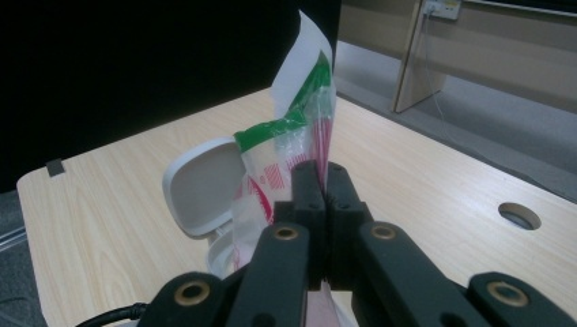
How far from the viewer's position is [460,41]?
1.477 metres

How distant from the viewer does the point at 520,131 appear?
177.0 cm

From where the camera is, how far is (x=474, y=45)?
144.4 centimetres

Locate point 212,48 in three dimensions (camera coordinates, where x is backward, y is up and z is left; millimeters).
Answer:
(-913, 356, 232)

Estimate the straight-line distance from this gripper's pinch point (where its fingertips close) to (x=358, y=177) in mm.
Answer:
363

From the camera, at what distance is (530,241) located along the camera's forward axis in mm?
368

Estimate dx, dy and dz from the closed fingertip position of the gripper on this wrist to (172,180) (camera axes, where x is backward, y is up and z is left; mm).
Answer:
(-91, -5, 89)

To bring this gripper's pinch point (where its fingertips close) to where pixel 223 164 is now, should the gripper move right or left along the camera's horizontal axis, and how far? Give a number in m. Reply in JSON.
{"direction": "left", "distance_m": 0.059}

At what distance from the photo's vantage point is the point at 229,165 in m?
0.239

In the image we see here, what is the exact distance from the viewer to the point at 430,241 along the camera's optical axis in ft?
1.203

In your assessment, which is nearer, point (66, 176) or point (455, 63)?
point (66, 176)

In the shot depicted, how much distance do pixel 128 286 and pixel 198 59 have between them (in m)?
0.730

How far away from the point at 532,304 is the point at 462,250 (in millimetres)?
359

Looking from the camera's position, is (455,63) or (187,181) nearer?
(187,181)

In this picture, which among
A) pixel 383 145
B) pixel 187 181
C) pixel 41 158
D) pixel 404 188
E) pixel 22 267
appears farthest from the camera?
pixel 22 267

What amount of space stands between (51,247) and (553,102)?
1.822m

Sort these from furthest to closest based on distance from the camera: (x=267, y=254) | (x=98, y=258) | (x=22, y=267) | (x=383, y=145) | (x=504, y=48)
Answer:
(x=504, y=48), (x=22, y=267), (x=383, y=145), (x=98, y=258), (x=267, y=254)

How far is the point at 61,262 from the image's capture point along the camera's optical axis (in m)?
0.345

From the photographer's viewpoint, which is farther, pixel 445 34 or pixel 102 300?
pixel 445 34

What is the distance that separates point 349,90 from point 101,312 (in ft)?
6.890

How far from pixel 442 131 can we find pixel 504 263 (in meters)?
1.600

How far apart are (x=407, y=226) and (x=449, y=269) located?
6.8 centimetres

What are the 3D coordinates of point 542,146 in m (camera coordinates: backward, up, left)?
(-1.650, 0.095, -1.430)

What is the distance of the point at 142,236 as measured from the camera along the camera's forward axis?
0.374 metres

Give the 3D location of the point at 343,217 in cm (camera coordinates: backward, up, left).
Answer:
(-7.8, -1.4, -1.5)

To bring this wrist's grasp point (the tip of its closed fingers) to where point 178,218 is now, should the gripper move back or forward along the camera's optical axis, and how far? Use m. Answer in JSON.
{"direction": "forward", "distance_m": 0.111}

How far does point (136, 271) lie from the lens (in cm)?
33.5
